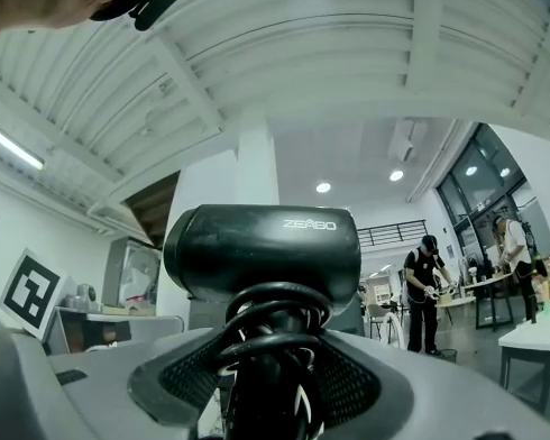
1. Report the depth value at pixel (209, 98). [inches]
51.4 in
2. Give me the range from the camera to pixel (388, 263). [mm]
5915 mm
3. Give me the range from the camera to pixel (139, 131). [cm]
140.6 cm
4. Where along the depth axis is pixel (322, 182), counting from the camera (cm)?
619.9 cm
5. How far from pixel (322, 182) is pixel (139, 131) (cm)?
575.8 cm
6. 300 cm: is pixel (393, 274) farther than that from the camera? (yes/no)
yes
